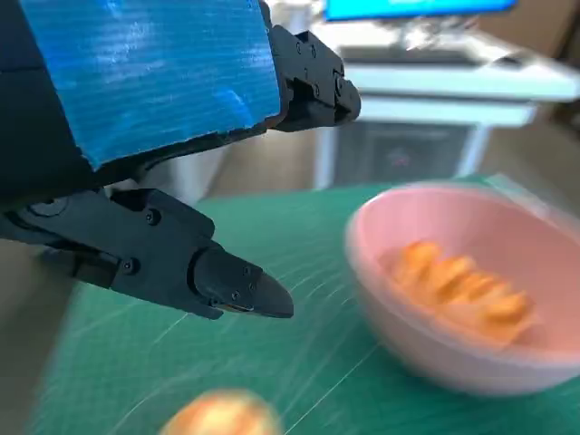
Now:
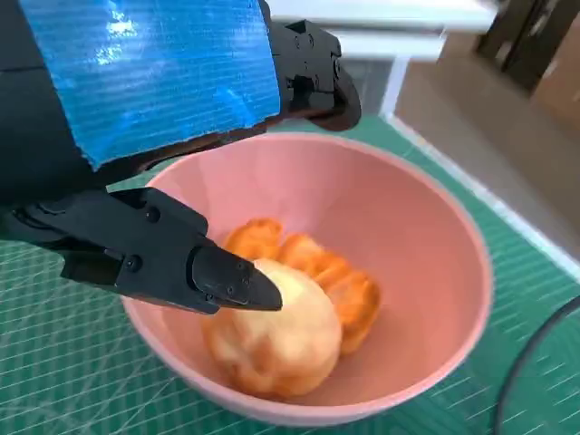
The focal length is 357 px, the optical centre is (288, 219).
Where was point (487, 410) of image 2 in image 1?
out of view
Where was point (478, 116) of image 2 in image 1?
[555, 179]
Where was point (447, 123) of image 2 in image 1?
[520, 185]
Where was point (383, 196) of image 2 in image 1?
[513, 236]
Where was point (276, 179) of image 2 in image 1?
[421, 219]
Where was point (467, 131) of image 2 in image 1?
[543, 194]
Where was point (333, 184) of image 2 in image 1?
[467, 225]
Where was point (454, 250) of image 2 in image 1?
out of view
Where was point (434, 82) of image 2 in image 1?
[504, 145]
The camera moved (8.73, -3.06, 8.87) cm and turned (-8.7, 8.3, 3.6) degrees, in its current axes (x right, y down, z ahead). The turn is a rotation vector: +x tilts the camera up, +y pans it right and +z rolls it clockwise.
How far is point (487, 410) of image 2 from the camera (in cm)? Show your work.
Same point in image 1: out of view, so can't triangulate
Depth by eye ≈ 21.8 cm
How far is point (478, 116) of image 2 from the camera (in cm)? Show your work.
Same point in image 1: (555, 179)
Lens distortion: small
Without the rotation = (555, 179) rotated by (8.7, -8.3, -3.6) degrees = (484, 115)
Parallax in x = 484 − 478 = 6 px, too small to triangulate
Depth by eye ≈ 215.8 cm
